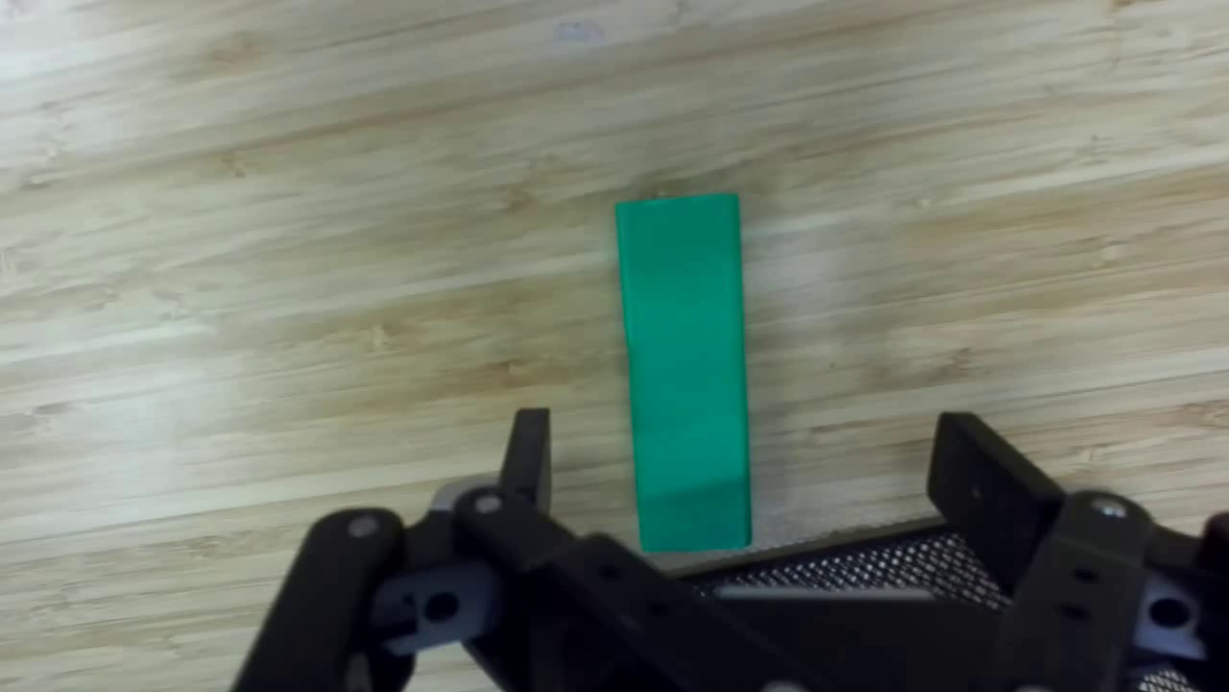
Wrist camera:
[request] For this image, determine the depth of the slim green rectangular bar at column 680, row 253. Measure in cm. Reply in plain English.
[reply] The estimated depth of the slim green rectangular bar at column 680, row 253 from the camera is 16.2 centimeters.
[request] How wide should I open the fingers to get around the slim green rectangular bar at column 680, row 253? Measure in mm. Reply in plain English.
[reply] Edge to edge, the slim green rectangular bar at column 680, row 253 spans 27 millimeters.
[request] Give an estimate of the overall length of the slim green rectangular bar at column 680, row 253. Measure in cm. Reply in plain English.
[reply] The length of the slim green rectangular bar at column 680, row 253 is about 8.7 centimeters.
